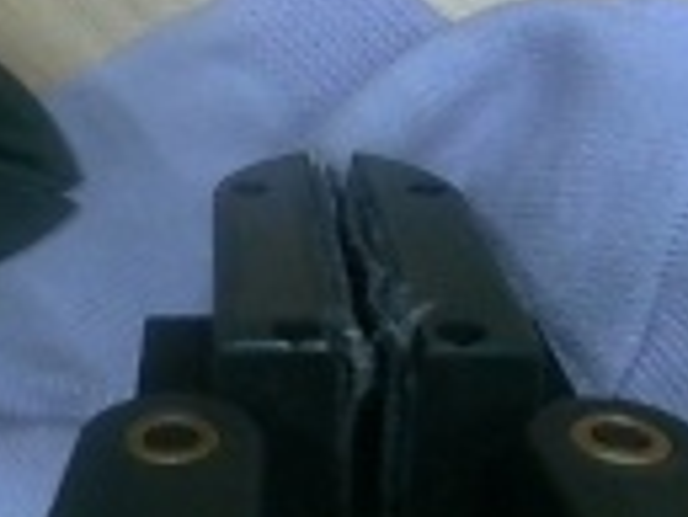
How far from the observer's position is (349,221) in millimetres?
93

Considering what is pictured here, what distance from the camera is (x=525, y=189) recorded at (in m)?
0.096

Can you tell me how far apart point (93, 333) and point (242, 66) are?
0.031 m

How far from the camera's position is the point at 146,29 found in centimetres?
12.3

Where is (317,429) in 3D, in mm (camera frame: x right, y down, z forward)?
(-2, 11, 74)

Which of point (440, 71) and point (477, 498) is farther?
point (440, 71)

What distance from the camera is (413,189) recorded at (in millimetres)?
93

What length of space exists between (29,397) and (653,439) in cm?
6.0

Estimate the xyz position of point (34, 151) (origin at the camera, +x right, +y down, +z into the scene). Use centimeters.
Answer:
(-2.5, -0.9, 9.2)

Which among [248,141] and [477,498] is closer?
[477,498]

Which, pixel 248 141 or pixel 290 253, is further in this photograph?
pixel 248 141

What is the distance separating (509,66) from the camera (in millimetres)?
97

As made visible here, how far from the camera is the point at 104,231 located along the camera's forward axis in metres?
0.102

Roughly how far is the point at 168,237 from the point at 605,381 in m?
0.038

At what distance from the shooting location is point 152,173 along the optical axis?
106 mm

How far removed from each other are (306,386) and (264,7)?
5.9 centimetres

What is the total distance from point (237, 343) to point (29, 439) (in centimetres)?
4.2

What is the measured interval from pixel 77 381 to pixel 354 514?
36 mm

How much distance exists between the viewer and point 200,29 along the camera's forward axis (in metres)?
0.120

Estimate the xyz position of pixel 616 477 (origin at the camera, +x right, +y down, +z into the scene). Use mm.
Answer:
(15, 12, 68)

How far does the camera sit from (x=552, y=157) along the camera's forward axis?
0.315ft
